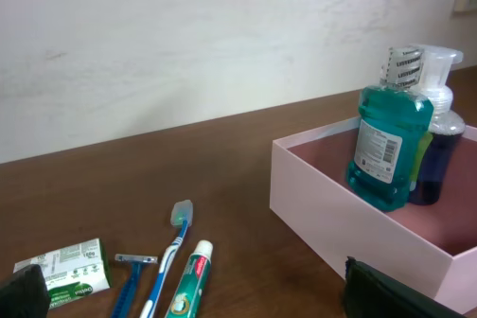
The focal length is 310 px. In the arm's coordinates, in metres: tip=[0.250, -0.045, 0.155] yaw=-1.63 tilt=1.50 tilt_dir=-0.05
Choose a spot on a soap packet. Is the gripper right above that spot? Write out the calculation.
Soap packet: at (69, 270)
Spot straight below the gripper: below the picture
Gap right in the picture ≈ -0.134 m
Gap up in the picture ≈ 0.137 m
Picture right, in the arm's axes = (cos(yaw), sin(yaw)) = (cos(-1.63), sin(-1.63)) = (-0.059, -0.998)
Picture up, in the arm's axes = (-sin(yaw), cos(yaw)) = (0.998, -0.059)
Move = gap right × picture right + gap up × picture up = -0.134 × (-0.059, -0.998) + 0.137 × (0.998, -0.059) = (0.145, 0.126) m
Goal = tip + move = (0.250, -0.045) + (0.145, 0.126) = (0.395, 0.081) m
Length of the move = √(0.145² + 0.126²) = 0.192 m
Lined up (within 0.02 m)? 0.192 ≥ 0.02, so no
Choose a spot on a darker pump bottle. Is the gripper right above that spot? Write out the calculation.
Darker pump bottle: at (438, 155)
Spot straight below the gripper: below the picture
Gap right in the picture ≈ 0.249 m
Gap up in the picture ≈ 0.224 m
Picture right, in the arm's axes = (cos(yaw), sin(yaw)) = (cos(-1.63), sin(-1.63)) = (-0.059, -0.998)
Picture up, in the arm's axes = (-sin(yaw), cos(yaw)) = (0.998, -0.059)
Move = gap right × picture right + gap up × picture up = 0.249 × (-0.059, -0.998) + 0.224 × (0.998, -0.059) = (0.209, -0.262) m
Goal = tip + move = (0.250, -0.045) + (0.209, -0.262) = (0.459, -0.307) m
Length of the move = √(0.209² + (-0.262)²) = 0.335 m
Lined up (within 0.02 m)? 0.335 ≥ 0.02, so no
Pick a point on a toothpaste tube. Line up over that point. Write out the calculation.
Toothpaste tube: at (188, 293)
Spot straight below the gripper: below the picture
Gap right in the picture ≈ -0.021 m
Gap up in the picture ≈ 0.111 m
Picture right, in the arm's axes = (cos(yaw), sin(yaw)) = (cos(-1.63), sin(-1.63)) = (-0.059, -0.998)
Picture up, in the arm's axes = (-sin(yaw), cos(yaw)) = (0.998, -0.059)
Move = gap right × picture right + gap up × picture up = -0.021 × (-0.059, -0.998) + 0.111 × (0.998, -0.059) = (0.112, 0.014) m
Goal = tip + move = (0.250, -0.045) + (0.112, 0.014) = (0.362, -0.031) m
Length of the move = √(0.112² + 0.014²) = 0.113 m
Already lined up (within 0.02 m)? 0.113 ≥ 0.02, so no
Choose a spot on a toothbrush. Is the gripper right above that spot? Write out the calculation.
Toothbrush: at (168, 251)
Spot straight below the gripper: below the picture
Gap right in the picture ≈ -0.044 m
Gap up in the picture ≈ 0.170 m
Picture right, in the arm's axes = (cos(yaw), sin(yaw)) = (cos(-1.63), sin(-1.63)) = (-0.059, -0.998)
Picture up, in the arm's axes = (-sin(yaw), cos(yaw)) = (0.998, -0.059)
Move = gap right × picture right + gap up × picture up = -0.044 × (-0.059, -0.998) + 0.170 × (0.998, -0.059) = (0.172, 0.034) m
Goal = tip + move = (0.250, -0.045) + (0.172, 0.034) = (0.422, -0.011) m
Length of the move = √(0.172² + 0.034²) = 0.175 m
Lined up (within 0.02 m)? 0.175 ≥ 0.02, so no
